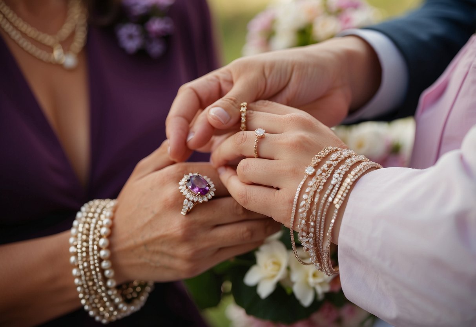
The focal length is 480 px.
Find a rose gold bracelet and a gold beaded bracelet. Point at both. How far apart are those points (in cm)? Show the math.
Rose gold bracelet: pixel (339, 203), depth ≈ 25.0 cm
Gold beaded bracelet: pixel (325, 201), depth ≈ 25.6 cm
Offset in the image plane ≈ 0.6 cm
Depth offset = 25.6 − 25.0 = 0.6 cm
Straight-line distance = √(offset in the image plane² + depth offset²) = √(0.6² + 0.6²) = 0.8 cm
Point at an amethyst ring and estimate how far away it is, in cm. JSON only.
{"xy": [196, 190], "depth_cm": 29.4}
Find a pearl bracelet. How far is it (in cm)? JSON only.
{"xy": [101, 266], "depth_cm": 31.6}
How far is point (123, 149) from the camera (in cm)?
40.9
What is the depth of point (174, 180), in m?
0.307
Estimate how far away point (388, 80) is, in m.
0.378
